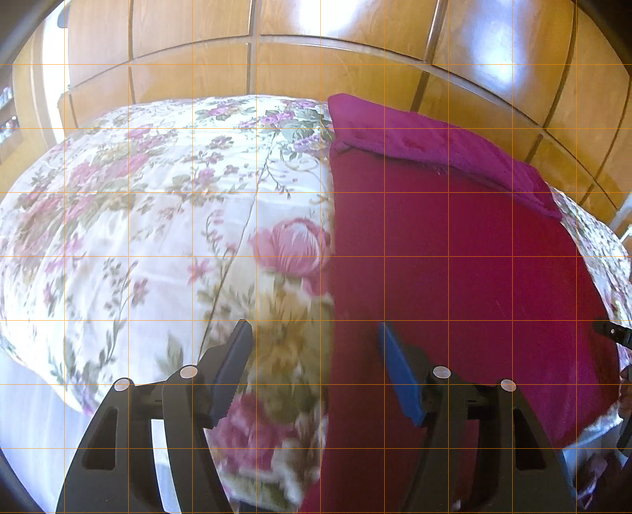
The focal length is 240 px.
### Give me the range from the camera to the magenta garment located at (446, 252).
around 6.8 inches

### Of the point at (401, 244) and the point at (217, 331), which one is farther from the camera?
the point at (401, 244)

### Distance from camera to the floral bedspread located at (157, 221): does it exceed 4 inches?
yes

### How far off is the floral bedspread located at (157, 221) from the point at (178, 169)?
around 3.4 inches

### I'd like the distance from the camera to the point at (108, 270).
around 5.0 inches

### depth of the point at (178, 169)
around 8.4 inches

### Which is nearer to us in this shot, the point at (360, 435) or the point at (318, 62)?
the point at (360, 435)

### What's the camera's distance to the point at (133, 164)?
around 8.6 inches

